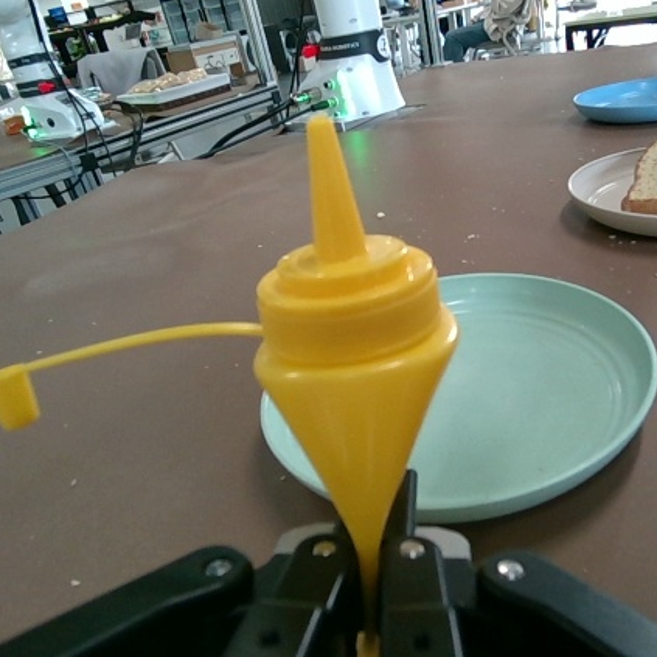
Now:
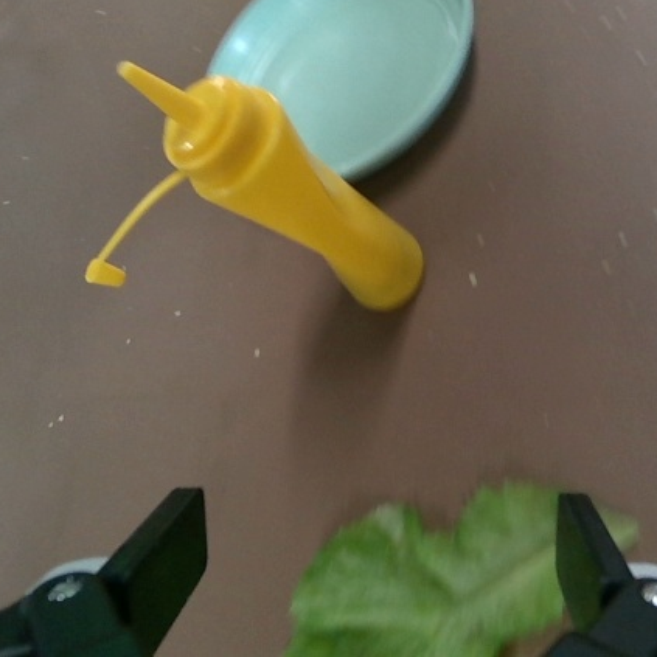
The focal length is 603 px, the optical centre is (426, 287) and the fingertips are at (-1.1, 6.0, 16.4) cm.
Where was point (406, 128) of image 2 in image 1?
[521, 488]
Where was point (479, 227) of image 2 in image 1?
out of view
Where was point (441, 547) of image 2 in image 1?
out of view
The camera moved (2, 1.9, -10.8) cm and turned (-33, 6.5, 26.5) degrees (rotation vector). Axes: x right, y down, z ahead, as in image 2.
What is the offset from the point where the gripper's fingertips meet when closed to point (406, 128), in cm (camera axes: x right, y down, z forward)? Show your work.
Match in image 1: (521, 488)
Lens distortion: small
With the camera's turn undone = (521, 488) rotated by (33, -6.5, -26.5) degrees = (450, 95)
Shift in x = 450 - 406 = 44 px
Pixels from centre = 450 - 426 = 24 px
Depth = (focal length * move right - pixels from centre * move ahead) / shift = (603 * 2 - 24 * (-10.8)) / 44 = (1206 - (-259.2)) / 44 = 1465.2 / 44 = 33.3 cm
Right of the camera = (x - centre x) * depth / focal length = (406 - 426) * 33.3 / 603 = -1.1 cm
Down from the camera = (y - centre y) * depth / focal length = (128 - 287) * 33.3 / 603 = -8.8 cm
From the fingertips = (right, down, depth) - fingertips = (-1.1, -8.8, 33.3) - (-1.1, 6.0, 16.4) = (0.0, -14.8, 16.9) cm
Is that point where the fingertips would close? no
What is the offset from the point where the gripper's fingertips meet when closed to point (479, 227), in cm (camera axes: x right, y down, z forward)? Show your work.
Match in image 1: out of view, so can't triangulate
Depth by eye: about 32.4 cm
Right of the camera = (x - centre x) * depth / focal length = (479 - 426) * 32.4 / 603 = 2.8 cm
Down from the camera = (y - centre y) * depth / focal length = (227 - 287) * 32.4 / 603 = -3.2 cm
From the fingertips = (right, down, depth) - fingertips = (2.8, -3.2, 32.4) - (-1.1, 6.0, 16.4) = (3.9, -9.2, 16.0) cm
Is that point where the fingertips would close? no
